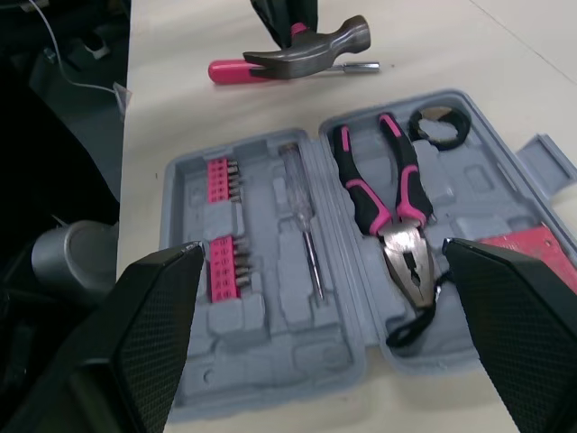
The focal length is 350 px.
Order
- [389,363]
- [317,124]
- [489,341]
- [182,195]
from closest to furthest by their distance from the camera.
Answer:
[489,341] → [389,363] → [182,195] → [317,124]

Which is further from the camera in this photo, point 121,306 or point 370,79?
point 370,79

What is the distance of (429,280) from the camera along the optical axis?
203mm

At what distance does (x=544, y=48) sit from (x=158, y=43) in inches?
16.91

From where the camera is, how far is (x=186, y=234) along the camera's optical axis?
0.836 ft

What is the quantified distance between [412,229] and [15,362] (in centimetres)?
29.4

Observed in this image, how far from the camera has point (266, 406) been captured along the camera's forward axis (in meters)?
0.18

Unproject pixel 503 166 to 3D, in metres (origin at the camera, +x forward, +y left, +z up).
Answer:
(0.235, -0.143, 0.035)

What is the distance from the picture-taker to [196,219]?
261mm

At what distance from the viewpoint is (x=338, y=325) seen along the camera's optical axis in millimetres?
199

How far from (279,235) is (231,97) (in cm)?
18.6

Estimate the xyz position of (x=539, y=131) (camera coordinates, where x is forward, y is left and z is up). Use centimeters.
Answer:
(26.2, -18.7, 6.6)

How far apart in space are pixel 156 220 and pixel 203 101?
0.488ft

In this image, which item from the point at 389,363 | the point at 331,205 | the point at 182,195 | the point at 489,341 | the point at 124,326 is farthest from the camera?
the point at 182,195

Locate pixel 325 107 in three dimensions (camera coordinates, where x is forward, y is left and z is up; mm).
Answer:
(321, -32, 101)

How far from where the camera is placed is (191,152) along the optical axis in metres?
0.29

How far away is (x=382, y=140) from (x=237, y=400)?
0.675 feet

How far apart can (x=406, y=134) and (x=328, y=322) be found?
163mm

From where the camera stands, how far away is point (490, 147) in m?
0.24

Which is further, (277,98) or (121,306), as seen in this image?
(277,98)

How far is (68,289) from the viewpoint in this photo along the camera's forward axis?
338mm

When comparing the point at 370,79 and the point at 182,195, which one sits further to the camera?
the point at 370,79

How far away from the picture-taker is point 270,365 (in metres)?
0.19
